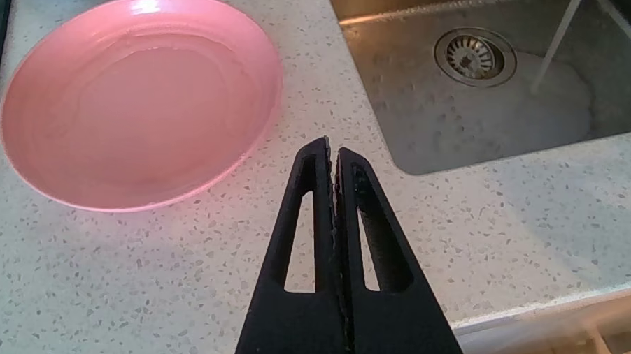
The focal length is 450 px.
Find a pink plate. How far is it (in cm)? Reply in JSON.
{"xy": [140, 99], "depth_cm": 36.9}
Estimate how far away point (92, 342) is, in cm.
26.2
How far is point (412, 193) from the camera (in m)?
0.306
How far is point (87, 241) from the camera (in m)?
0.296
